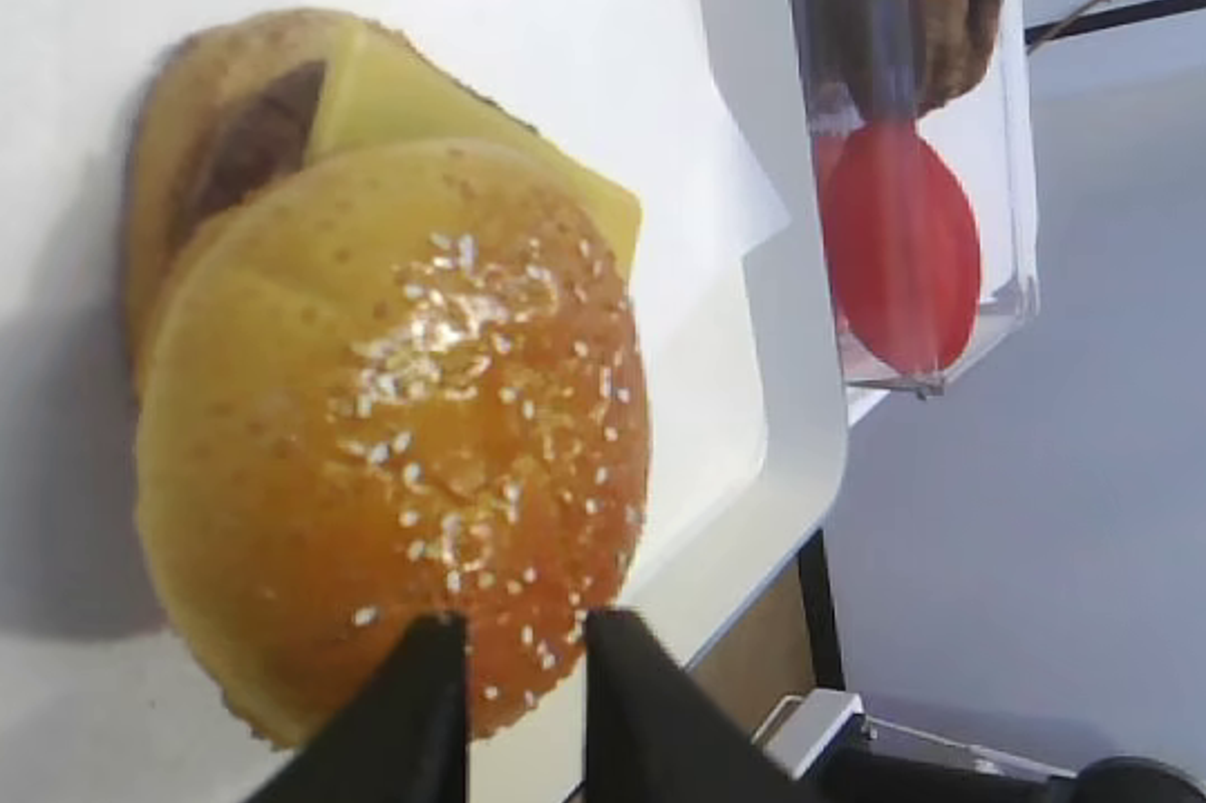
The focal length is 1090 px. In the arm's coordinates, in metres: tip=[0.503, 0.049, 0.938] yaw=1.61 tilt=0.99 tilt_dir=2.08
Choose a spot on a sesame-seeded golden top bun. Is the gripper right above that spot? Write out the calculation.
Sesame-seeded golden top bun: at (392, 430)
Where the gripper would land: (285, 695)
Error right in the picture ≈ 0.000 m
Error up in the picture ≈ 0.034 m
Picture right, in the arm's axes = (cos(yaw), sin(yaw)) = (cos(1.61), sin(1.61)) = (-0.039, 0.999)
Picture up, in the arm's axes = (-sin(yaw), cos(yaw)) = (-0.999, -0.039)
Move = error right * picture right + error up * picture up = 0.000 * (-0.039, 0.999) + 0.034 * (-0.999, -0.039) = (-0.034, -0.001) m
Target = tip + move = (0.503, 0.049) + (-0.034, -0.001) = (0.469, 0.048) m
Length of the move = sqrt((-0.034)^2 + (-0.001)^2) = 0.034 m
Lined up (within 0.02 m)? 0.034 >= 0.02, so no
